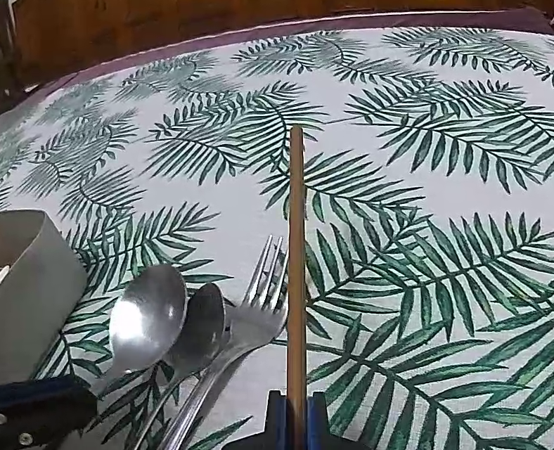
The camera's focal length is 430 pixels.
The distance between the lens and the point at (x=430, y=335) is 18 cm.
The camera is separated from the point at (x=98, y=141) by 47 cm.
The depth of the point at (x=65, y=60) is 161 cm.
